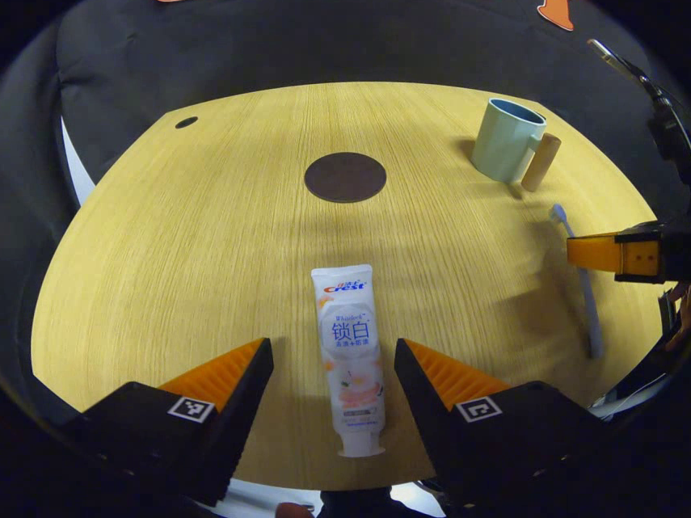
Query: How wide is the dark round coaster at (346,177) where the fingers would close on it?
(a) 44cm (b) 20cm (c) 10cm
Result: c
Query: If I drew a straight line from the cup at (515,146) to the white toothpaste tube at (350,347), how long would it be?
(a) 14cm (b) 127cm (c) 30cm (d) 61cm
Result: c
